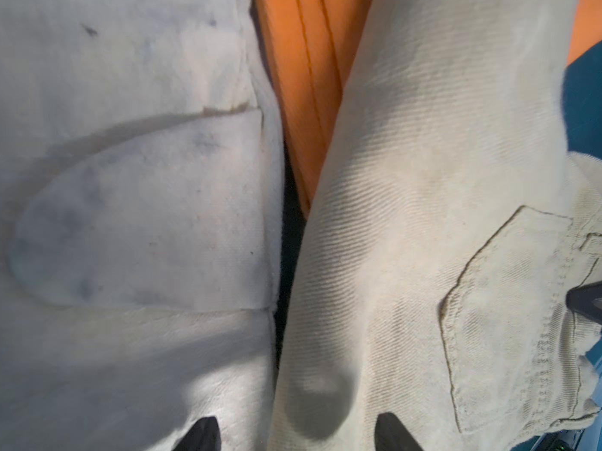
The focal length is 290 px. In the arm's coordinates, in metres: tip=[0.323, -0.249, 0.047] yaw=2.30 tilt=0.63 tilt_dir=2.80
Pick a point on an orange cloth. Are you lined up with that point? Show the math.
Orange cloth: pixel (311, 10)
Spot straight below the gripper: (287, 387)
Gap right in the image ~ 0.015 m
Gap up in the image ~ 0.118 m
Image right, in the arm's axes = (cos(yaw), sin(yaw)) = (cos(2.30), sin(2.30)) = (-0.666, 0.746)
Image up, in the arm's axes = (-sin(yaw), cos(yaw)) = (-0.746, -0.666)
Move = gap right * image right + gap up * image up = 0.015 * (-0.666, 0.746) + 0.118 * (-0.746, -0.666) = (-0.098, -0.067) m
Target = tip + move = (0.323, -0.249) + (-0.098, -0.067) = (0.225, -0.316) m
Distance to move = sqrt((-0.098)**2 + (-0.067)**2) = 0.119 m
Lined up (within 0.02 m)? 0.119 >= 0.02, so no
